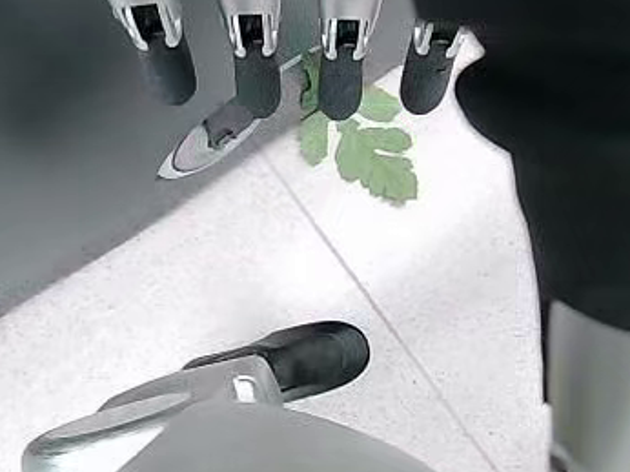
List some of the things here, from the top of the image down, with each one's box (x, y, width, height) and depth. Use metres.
1. green leaf: [299, 111, 31, 55], 0.640 m
2. green leaf: [335, 118, 84, 86], 0.636 m

